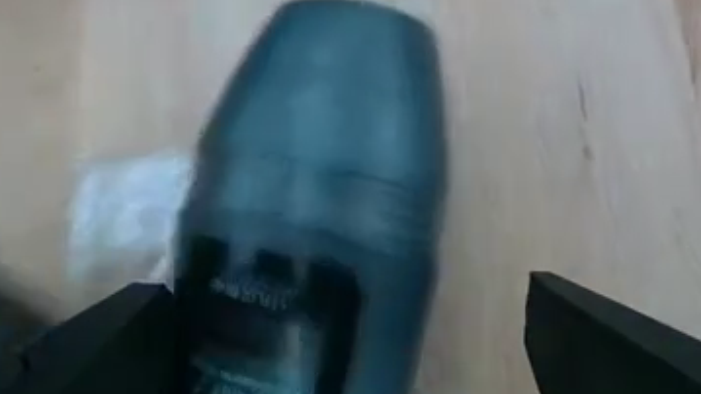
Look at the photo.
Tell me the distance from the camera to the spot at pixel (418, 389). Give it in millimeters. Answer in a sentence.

That's 130 mm.

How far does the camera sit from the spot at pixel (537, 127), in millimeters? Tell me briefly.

Around 141 mm.

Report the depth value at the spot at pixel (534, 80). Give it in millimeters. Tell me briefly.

Maybe 143 mm.

